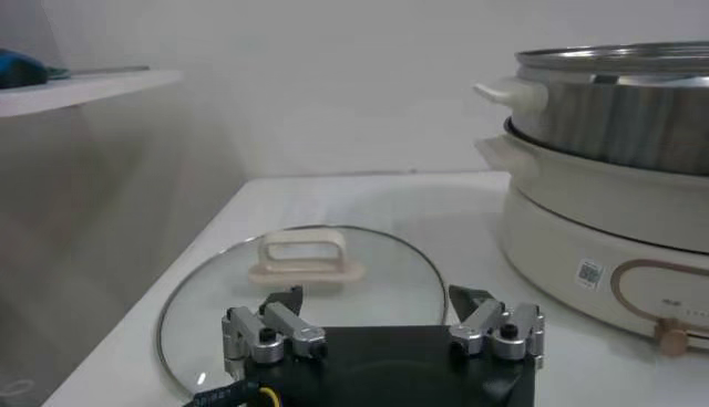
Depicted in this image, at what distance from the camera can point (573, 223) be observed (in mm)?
306

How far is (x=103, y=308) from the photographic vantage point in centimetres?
84.1

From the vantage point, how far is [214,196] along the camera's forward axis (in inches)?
28.48

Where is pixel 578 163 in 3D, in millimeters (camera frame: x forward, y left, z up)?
(280, -171, 34)

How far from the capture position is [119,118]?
2.179 feet

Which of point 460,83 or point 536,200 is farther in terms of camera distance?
point 460,83

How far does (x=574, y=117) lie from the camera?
0.279m

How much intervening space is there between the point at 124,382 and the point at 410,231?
34.3cm

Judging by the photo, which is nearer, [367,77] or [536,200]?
[536,200]

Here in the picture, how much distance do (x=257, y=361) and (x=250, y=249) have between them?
333mm

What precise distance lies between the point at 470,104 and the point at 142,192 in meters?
0.653

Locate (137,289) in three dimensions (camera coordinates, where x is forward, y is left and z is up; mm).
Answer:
(817, 498, -186)

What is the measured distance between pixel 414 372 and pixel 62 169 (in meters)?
0.837

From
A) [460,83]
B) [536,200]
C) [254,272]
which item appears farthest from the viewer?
[460,83]

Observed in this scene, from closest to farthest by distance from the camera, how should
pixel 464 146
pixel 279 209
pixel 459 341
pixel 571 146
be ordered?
pixel 459 341
pixel 571 146
pixel 279 209
pixel 464 146

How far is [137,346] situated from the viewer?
32.5 cm

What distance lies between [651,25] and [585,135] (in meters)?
0.489

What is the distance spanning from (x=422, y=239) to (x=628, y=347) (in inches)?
9.23

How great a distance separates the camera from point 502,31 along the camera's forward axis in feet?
1.939

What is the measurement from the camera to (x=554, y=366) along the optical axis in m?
0.283

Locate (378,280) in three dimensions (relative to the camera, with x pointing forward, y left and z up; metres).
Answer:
(0.391, -0.022, -0.079)

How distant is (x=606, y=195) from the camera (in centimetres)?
27.5

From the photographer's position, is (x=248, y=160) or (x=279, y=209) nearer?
(x=279, y=209)
